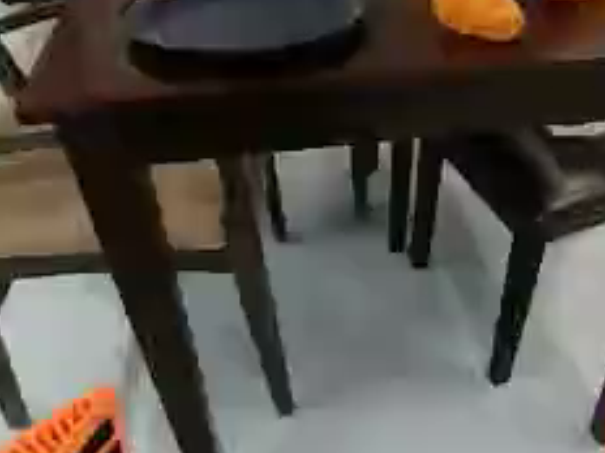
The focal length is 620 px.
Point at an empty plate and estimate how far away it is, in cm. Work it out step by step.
Pixel: (243, 14)
Endpoints: (126, 28), (363, 16)
Size in pixels = sqrt((363 - 126)^2 + (28 - 16)^2) = 237 px
True size: about 23.2 cm
Depth = focal length * true size / size in pixels = 620 * 23.2 / 237 = 60.7 cm
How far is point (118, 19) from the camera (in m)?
0.653
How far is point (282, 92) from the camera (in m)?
0.552
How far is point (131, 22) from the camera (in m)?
0.615
